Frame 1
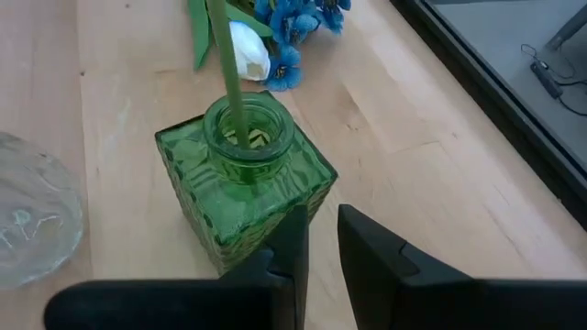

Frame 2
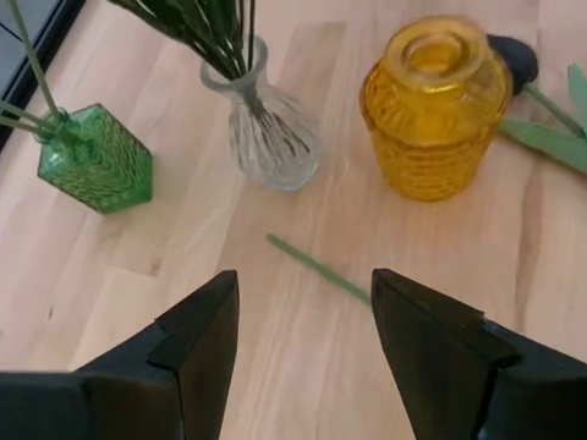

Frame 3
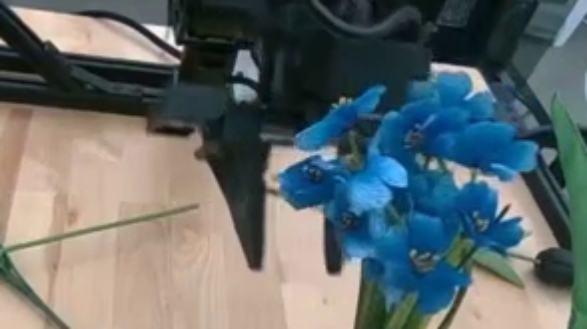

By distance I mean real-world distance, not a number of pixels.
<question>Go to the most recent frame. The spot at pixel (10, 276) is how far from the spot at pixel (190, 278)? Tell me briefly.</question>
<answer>Somewhere around 146 millimetres.</answer>
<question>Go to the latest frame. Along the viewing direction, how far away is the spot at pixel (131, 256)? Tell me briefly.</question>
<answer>526 millimetres, roughly.</answer>
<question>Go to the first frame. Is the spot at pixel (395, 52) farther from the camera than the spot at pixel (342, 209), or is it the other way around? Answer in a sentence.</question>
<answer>That's the spot at pixel (395, 52).</answer>
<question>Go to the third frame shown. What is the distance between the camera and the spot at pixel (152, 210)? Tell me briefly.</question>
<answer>Maybe 573 millimetres.</answer>
